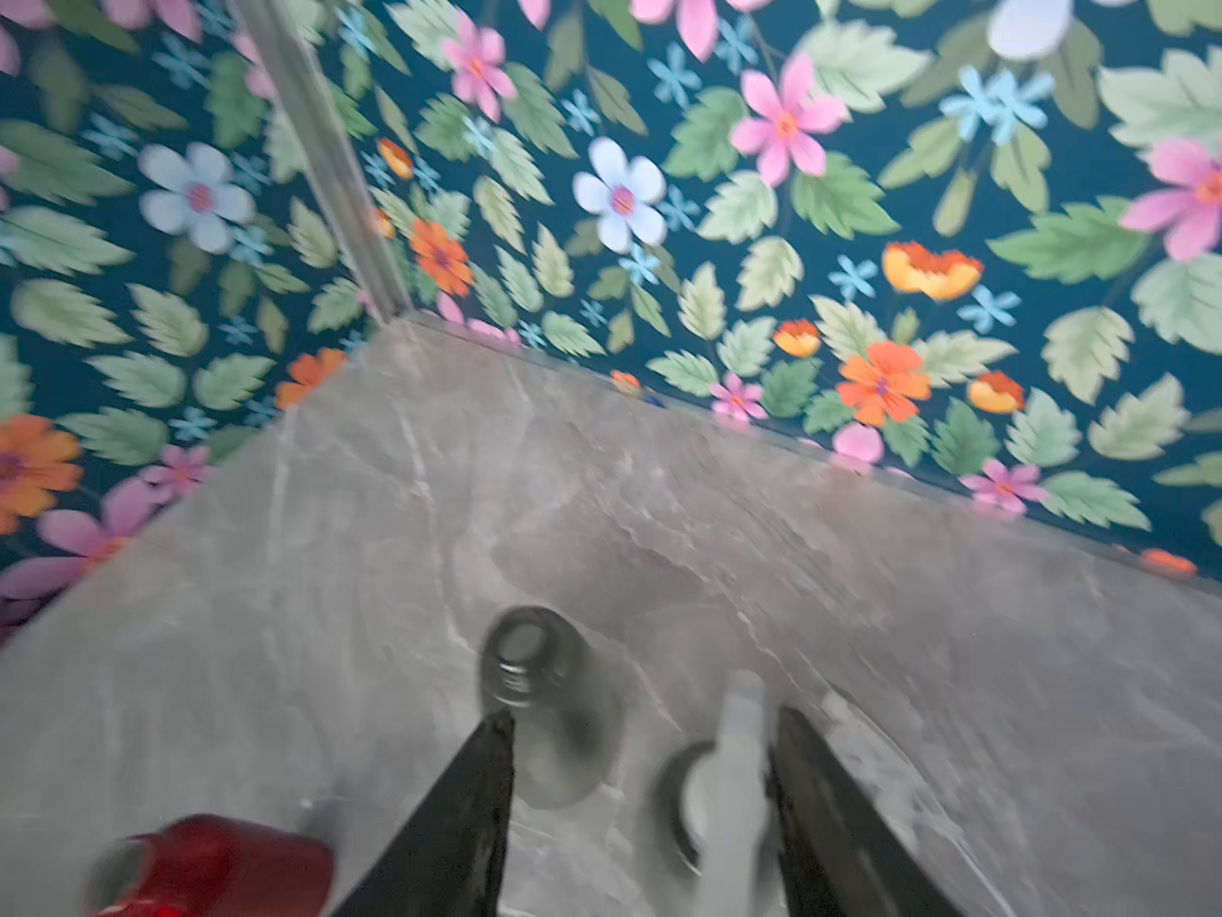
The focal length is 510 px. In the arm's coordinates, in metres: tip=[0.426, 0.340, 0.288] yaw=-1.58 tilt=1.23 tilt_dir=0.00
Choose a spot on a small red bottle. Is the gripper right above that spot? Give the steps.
Small red bottle: at (210, 866)
Spot straight below the gripper: (648, 902)
Error right in the image ~ -0.192 m
Error up in the image ~ 0.003 m
Image right, in the arm's axes = (cos(yaw), sin(yaw)) = (cos(-1.58), sin(-1.58)) = (-0.009, -1.000)
Image up, in the arm's axes = (-sin(yaw), cos(yaw)) = (1.000, -0.009)
Move = error right * image right + error up * image up = -0.192 * (-0.009, -1.000) + 0.003 * (1.000, -0.009) = (0.005, 0.192) m
Goal = tip + move = (0.426, 0.340) + (0.005, 0.192) = (0.431, 0.532) m
Length of the move = sqrt(0.005**2 + 0.192**2) = 0.192 m
Lined up (within 0.02 m)? 0.192 >= 0.02, so no
